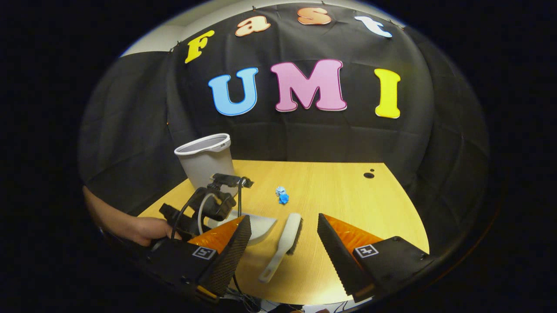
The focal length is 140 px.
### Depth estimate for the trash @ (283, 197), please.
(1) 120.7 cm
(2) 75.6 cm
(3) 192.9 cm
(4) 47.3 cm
(4)

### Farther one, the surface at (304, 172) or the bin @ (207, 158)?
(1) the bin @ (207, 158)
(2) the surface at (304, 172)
(2)

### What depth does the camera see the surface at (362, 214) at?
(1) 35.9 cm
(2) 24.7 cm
(1)

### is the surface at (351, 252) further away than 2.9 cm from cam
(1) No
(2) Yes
(2)

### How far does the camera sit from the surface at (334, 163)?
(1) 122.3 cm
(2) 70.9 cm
(2)

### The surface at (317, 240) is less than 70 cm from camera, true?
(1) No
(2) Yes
(2)

